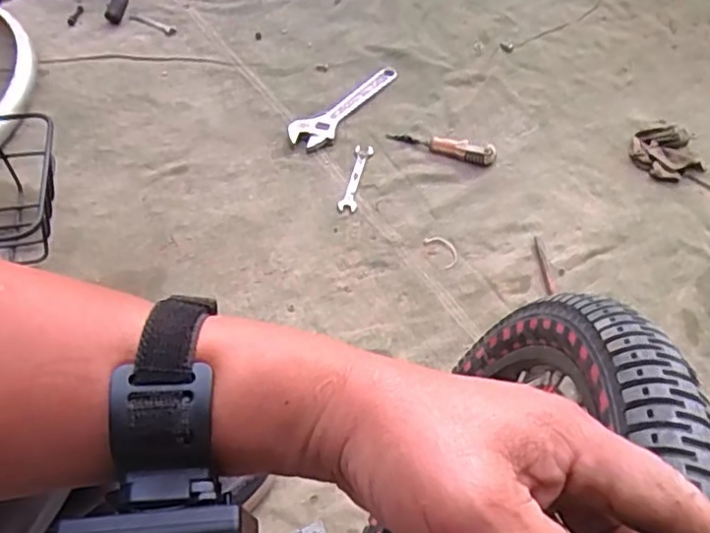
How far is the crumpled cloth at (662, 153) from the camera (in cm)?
111.3
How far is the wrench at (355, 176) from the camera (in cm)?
103.5
